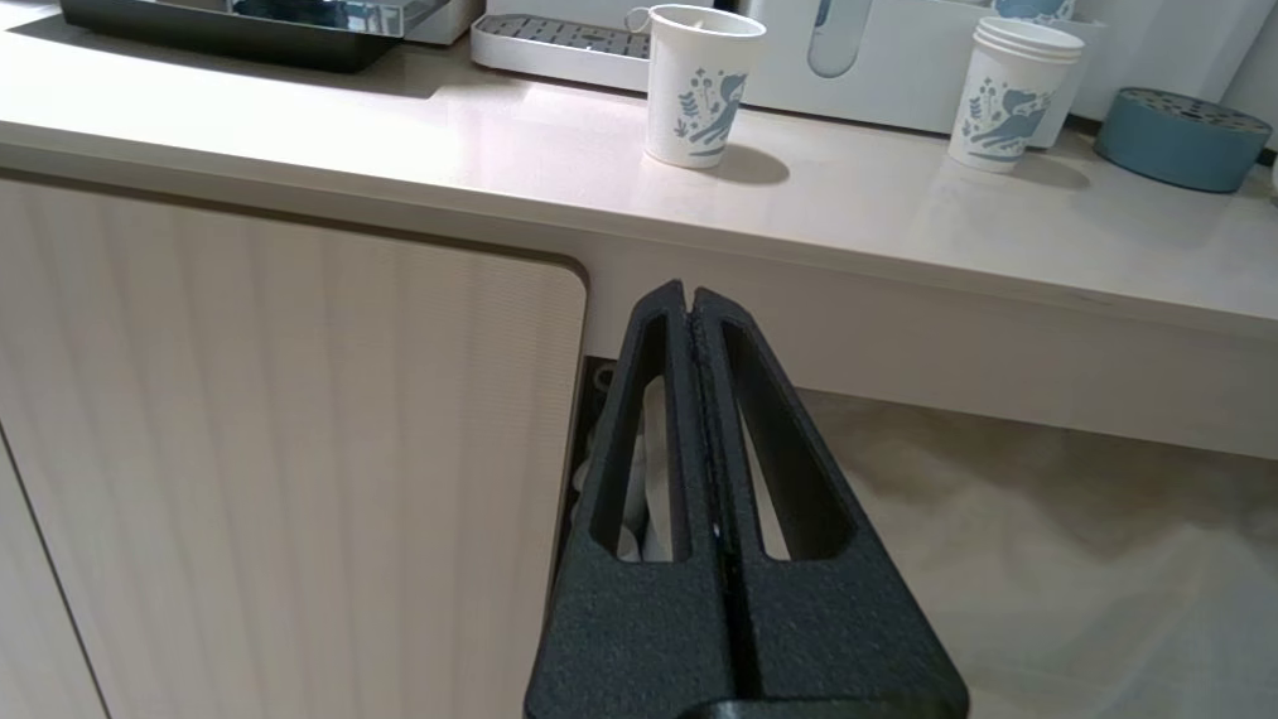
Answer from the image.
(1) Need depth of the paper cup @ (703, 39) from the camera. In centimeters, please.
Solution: 48.8 cm
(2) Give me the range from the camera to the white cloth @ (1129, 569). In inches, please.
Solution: 29.2 in
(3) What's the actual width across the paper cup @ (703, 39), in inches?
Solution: 2.3 in
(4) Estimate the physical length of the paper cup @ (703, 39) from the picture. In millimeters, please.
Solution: 104 mm
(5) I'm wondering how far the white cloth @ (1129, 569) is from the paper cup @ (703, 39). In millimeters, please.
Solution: 618 mm
